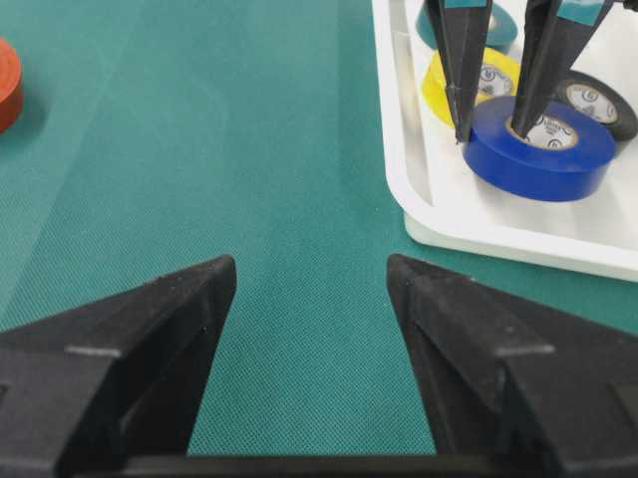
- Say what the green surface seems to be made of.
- Woven fabric
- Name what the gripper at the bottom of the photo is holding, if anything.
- Nothing
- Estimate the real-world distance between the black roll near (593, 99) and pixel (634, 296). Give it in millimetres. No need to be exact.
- 132 millimeters
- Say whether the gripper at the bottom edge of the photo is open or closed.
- Open
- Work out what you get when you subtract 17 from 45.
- Subtracting 17 from 45 gives 28.
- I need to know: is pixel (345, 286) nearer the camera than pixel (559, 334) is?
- no
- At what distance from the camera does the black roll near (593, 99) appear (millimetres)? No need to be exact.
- 383 millimeters
